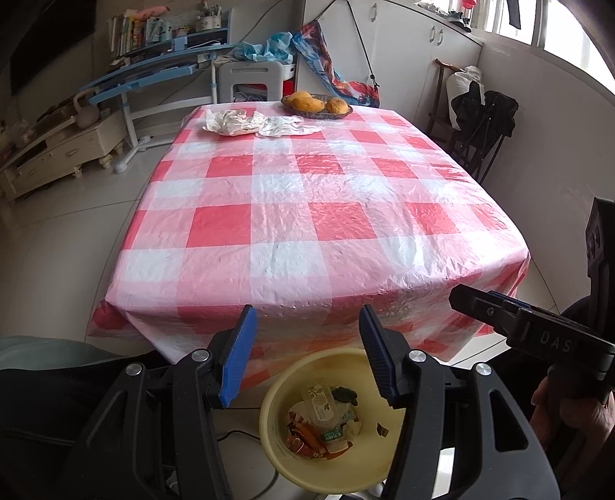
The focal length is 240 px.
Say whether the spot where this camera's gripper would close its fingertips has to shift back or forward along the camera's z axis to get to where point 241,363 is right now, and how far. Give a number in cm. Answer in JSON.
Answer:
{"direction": "back", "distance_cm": 4.4}

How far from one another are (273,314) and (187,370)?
10.2 cm

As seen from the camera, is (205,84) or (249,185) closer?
(249,185)

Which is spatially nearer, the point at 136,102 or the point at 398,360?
the point at 398,360

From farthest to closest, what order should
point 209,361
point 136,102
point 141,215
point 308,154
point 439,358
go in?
point 136,102, point 439,358, point 308,154, point 141,215, point 209,361

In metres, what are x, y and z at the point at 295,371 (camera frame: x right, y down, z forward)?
(-0.014, 0.162, 0.287)

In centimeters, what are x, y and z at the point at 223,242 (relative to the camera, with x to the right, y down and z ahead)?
(-6.9, -0.6, 19.0)

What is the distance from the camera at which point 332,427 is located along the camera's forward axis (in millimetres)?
358

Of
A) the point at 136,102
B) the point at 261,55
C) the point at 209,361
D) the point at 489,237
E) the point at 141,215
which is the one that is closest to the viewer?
the point at 209,361

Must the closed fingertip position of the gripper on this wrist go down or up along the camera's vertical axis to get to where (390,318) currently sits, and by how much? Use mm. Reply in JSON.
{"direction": "down", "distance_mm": 36}

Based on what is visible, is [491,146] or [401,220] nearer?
[401,220]

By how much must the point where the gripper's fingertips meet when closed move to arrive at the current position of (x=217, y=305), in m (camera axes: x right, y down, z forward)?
(-0.062, 0.004, 0.024)

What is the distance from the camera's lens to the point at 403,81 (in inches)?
42.27

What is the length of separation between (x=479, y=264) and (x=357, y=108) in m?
0.471

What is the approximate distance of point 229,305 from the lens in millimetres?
156

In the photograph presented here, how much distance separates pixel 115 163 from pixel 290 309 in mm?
1572

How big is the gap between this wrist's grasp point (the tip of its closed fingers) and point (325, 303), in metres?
0.042

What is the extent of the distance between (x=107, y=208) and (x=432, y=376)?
1.255 metres

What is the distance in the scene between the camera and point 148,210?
8.07 inches

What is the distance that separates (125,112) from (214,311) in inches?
60.98

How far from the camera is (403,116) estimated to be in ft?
4.170

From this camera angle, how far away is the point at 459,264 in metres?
0.198

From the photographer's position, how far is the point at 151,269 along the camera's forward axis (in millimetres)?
161

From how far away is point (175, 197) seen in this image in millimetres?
224

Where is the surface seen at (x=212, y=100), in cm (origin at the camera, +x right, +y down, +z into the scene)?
(-52.4, -83.6, 105.8)

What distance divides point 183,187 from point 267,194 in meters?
0.100

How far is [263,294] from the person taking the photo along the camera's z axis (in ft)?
0.533
